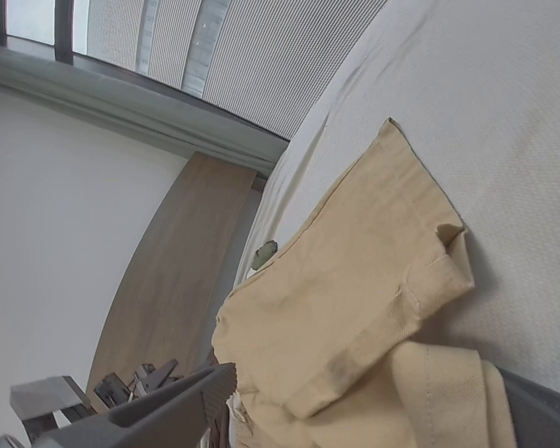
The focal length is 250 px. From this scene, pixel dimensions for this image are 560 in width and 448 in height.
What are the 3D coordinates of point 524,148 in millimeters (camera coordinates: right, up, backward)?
(112, 40, -80)

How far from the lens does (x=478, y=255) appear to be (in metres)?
0.09

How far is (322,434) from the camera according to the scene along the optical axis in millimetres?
107

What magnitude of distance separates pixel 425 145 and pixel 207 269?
110.8cm

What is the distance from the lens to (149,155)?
1472 mm

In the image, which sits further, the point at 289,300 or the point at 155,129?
the point at 155,129

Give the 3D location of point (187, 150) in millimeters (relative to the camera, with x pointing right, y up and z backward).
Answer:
(-551, 424, -1475)

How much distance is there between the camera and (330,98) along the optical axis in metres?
0.70

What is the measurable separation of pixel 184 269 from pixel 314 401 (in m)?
1.11

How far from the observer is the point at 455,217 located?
111 millimetres

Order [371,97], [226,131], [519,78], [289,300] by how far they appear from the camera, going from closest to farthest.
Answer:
[519,78] < [289,300] < [371,97] < [226,131]

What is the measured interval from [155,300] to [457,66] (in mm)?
1181

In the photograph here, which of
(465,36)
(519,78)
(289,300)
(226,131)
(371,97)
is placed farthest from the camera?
(226,131)

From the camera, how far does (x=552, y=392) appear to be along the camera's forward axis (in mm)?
33

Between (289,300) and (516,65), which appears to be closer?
(516,65)

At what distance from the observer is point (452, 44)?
0.17 m

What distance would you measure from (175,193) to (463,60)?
1344 mm

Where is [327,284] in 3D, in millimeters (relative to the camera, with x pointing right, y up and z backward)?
(45, -58, -238)

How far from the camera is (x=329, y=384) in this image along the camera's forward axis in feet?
0.36

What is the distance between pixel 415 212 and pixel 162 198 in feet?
4.66

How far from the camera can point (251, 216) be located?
1423 mm

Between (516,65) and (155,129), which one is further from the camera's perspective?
(155,129)

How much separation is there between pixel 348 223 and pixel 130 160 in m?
1.55
